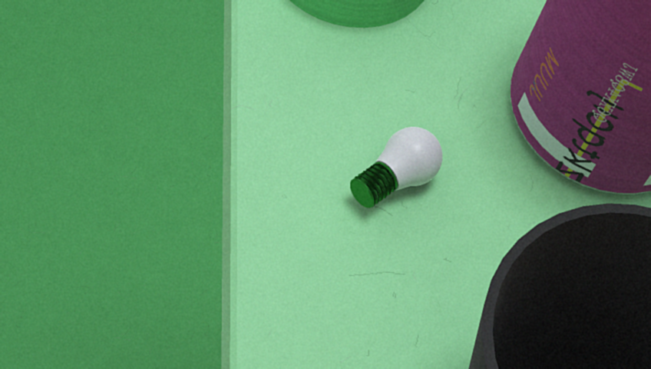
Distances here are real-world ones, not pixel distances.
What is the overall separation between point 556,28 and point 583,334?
10.2 cm

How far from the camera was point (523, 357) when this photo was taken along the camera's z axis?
48.5cm

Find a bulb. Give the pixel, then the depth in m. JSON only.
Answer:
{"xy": [399, 166], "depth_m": 0.516}

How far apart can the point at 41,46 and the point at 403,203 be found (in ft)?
3.51

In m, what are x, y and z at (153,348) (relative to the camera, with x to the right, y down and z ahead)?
(-0.158, 0.150, 1.397)

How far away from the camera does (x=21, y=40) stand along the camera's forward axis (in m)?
1.54

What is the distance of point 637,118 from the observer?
1.640 feet

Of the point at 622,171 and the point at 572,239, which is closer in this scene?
the point at 572,239

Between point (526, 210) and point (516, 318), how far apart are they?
84 millimetres

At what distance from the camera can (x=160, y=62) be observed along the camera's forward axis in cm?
155.6

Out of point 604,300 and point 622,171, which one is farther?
point 622,171

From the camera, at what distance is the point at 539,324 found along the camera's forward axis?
471mm

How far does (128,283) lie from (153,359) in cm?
8.0

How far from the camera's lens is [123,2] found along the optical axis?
1.58 metres

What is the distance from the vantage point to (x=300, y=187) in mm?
525

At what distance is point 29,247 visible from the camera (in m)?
1.43

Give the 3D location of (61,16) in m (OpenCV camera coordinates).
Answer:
(-0.271, -0.172, 1.564)

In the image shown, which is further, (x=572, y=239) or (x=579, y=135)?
(x=579, y=135)
